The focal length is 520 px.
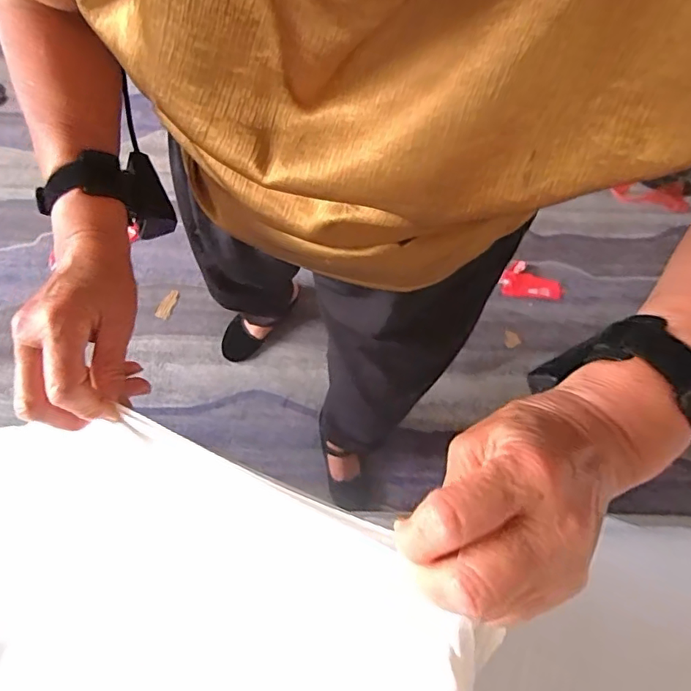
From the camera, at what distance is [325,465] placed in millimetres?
1183

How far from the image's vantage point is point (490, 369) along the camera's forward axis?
1342mm

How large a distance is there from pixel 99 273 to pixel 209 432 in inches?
34.53

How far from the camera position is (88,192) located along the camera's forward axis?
13.30 inches

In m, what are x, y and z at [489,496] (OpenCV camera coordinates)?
(0.054, 0.058, 0.229)

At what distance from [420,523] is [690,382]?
155mm

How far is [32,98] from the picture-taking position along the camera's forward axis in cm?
32.4

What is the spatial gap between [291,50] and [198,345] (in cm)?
108.6

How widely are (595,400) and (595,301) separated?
3.939 ft

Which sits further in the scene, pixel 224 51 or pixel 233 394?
pixel 233 394

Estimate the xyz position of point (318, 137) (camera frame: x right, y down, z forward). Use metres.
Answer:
(-0.014, -0.100, 0.237)

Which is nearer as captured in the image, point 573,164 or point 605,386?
point 573,164

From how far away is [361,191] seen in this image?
0.779 feet

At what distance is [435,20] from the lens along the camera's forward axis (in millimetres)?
186

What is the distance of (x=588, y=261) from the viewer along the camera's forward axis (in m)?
1.412

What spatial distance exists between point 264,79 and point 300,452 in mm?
1020

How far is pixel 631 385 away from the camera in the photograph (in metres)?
0.285

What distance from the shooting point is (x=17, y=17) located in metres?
0.300

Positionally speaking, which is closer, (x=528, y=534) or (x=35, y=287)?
(x=528, y=534)

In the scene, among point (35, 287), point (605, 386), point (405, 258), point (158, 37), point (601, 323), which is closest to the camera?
point (158, 37)

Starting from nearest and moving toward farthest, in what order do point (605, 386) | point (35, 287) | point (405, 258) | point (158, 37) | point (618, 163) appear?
1. point (158, 37)
2. point (618, 163)
3. point (605, 386)
4. point (405, 258)
5. point (35, 287)

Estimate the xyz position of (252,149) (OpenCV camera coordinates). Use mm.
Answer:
(-48, -99, 245)

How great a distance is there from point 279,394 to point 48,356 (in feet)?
3.075
